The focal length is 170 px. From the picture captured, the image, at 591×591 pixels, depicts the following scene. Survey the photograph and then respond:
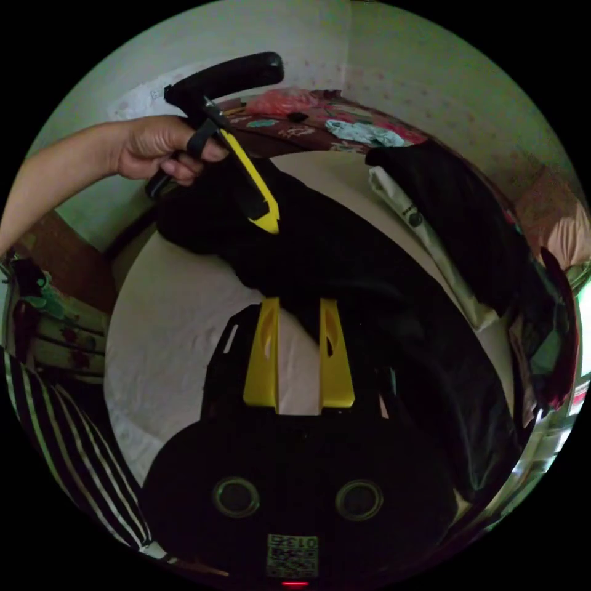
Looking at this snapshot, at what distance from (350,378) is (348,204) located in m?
0.38

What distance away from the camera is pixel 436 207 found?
255 mm

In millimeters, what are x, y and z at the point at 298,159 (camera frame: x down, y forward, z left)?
(-421, 409, -3)

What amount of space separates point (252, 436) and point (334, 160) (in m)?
0.60

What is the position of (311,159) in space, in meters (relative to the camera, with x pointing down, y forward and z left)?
(-0.423, 0.411, -0.039)

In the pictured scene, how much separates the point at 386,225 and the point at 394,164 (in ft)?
0.45

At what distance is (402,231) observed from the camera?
1.071ft

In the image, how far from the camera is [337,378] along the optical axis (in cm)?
6.8

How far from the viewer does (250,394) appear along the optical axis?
0.204 ft

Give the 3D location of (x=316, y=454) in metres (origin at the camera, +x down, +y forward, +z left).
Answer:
(0.044, 0.039, -0.005)

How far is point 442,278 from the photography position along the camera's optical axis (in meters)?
0.30

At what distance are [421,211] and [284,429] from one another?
41.6cm

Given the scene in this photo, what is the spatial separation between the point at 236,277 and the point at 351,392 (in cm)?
25.0

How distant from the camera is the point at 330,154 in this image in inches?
16.74

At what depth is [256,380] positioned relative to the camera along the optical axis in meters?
0.07

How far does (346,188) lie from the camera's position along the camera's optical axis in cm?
36.3

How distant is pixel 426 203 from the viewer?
0.26 metres

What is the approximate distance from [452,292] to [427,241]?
0.12 m
